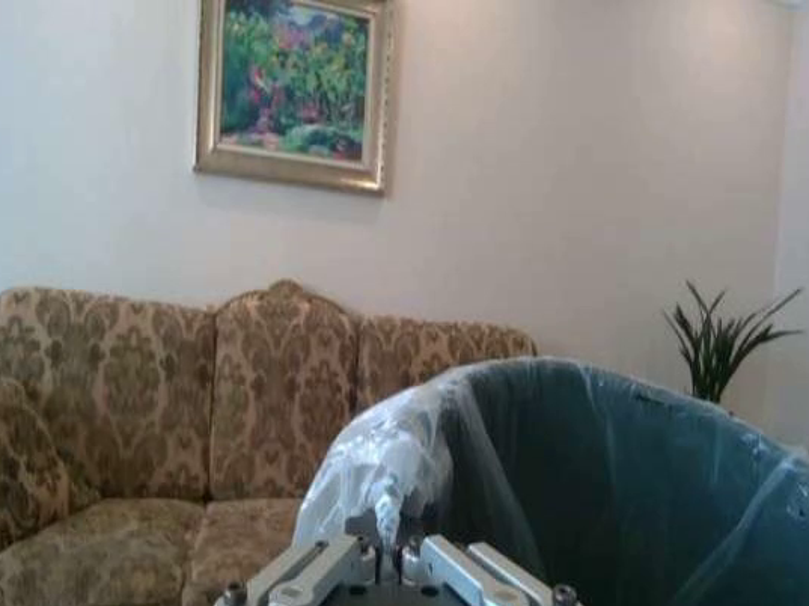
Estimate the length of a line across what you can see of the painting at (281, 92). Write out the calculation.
Actual size ≈ 79.5 cm
Edge pixels: (198, 90), (387, 96)
Size in pixels = √((387 - 198)² + (96 - 90)²) = 189 px
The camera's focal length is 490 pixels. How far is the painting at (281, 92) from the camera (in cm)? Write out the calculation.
Depth = focal length · actual size / size in pixels = 490 · 79.5 / 189 = 206.1 cm
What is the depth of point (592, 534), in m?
0.279
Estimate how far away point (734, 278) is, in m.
2.601
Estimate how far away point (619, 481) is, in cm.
27.5
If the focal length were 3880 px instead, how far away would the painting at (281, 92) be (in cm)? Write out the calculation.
Depth = focal length · actual size / size in pixels = 3880 · 79.5 / 189 = 1632.1 cm
